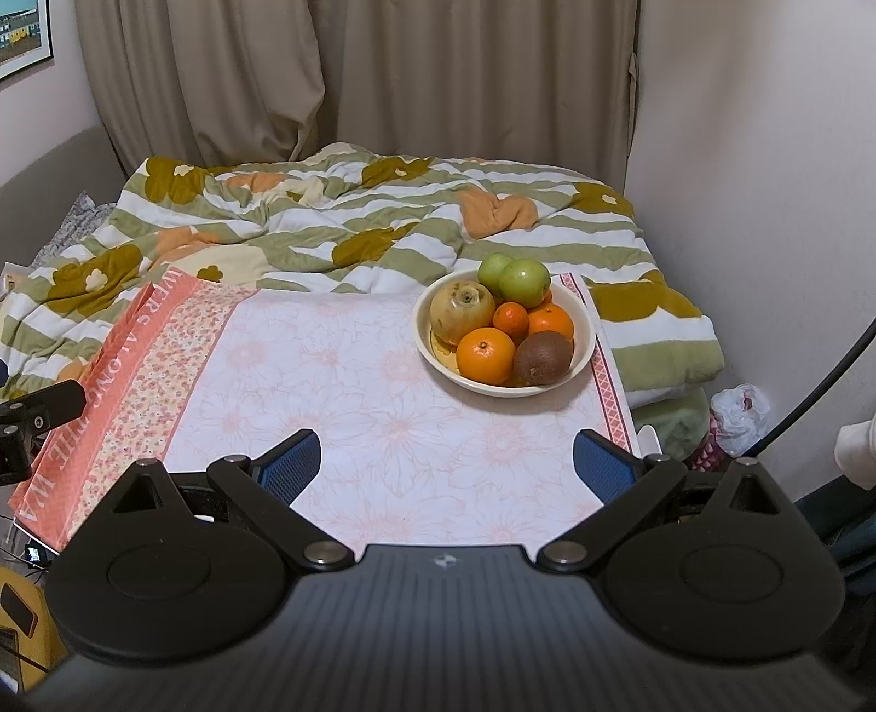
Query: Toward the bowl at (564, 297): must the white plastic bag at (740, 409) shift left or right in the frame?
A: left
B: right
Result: A
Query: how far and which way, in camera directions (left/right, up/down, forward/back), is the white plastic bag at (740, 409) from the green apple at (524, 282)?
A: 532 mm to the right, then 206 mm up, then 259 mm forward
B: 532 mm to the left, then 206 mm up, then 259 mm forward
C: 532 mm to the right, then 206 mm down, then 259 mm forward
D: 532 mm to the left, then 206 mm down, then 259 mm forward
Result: C
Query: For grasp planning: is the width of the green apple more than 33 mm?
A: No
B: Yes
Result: B
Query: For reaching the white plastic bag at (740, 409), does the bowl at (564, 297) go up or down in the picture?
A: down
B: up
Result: A
